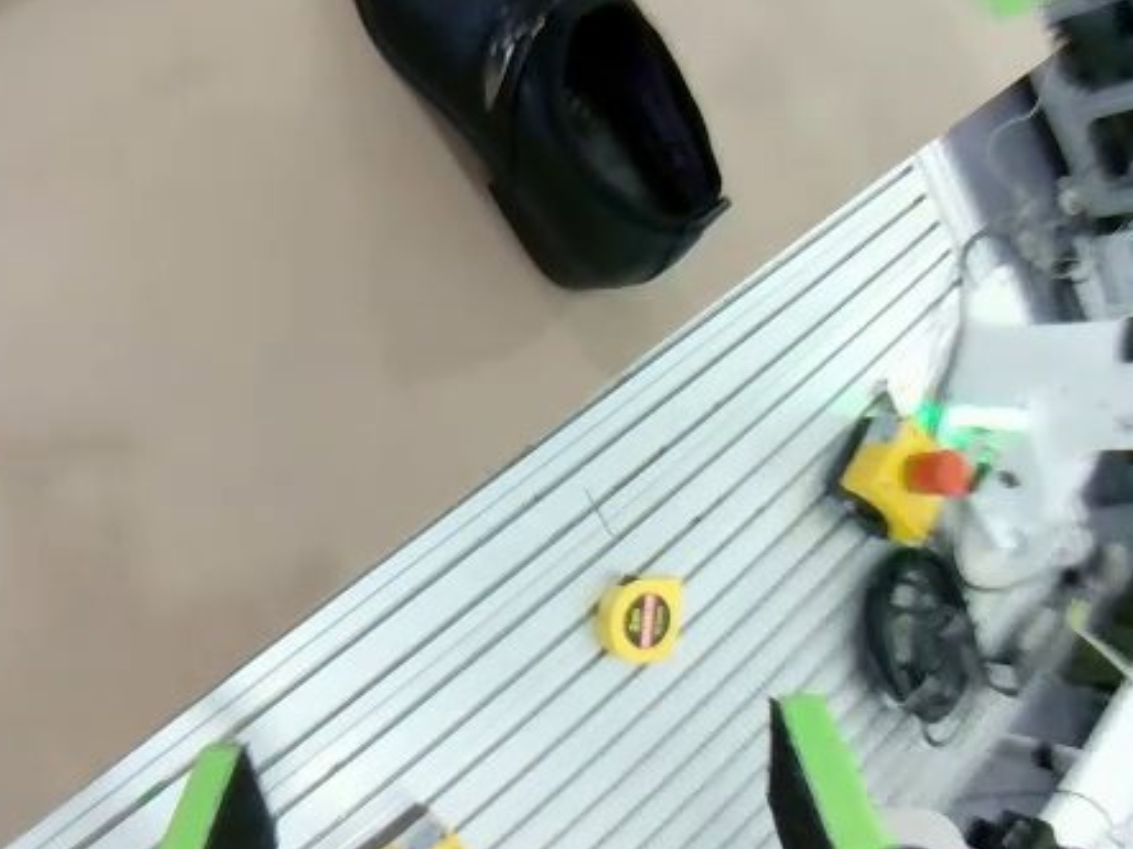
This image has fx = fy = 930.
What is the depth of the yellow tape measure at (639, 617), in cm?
64.1
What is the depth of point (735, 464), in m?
0.689
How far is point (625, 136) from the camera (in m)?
0.401
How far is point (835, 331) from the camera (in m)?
0.734
